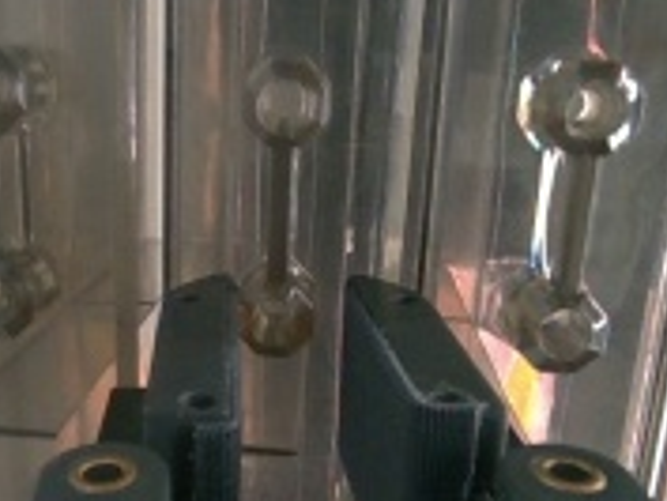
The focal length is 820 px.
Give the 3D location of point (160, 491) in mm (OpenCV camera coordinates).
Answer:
(-14, 19, 63)

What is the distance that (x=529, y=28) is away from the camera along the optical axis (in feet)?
0.274

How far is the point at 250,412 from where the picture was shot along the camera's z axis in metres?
0.093

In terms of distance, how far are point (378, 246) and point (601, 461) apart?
3.0cm

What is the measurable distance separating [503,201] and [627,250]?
0.015 metres

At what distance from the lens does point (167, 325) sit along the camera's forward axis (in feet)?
0.278

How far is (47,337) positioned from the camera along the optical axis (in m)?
0.089

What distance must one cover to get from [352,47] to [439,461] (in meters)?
0.041

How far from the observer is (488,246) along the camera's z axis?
0.088m

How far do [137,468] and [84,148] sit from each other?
0.036 metres

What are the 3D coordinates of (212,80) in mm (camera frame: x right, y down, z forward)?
(-12, -17, 83)

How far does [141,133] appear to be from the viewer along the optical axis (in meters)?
0.084

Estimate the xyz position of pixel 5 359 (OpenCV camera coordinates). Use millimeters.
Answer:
(-38, 13, 90)

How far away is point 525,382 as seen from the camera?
3.65 inches

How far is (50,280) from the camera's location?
0.287ft

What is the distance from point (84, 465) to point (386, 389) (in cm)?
2.9

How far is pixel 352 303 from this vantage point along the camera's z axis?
0.287ft

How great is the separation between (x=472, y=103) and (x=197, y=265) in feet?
0.107
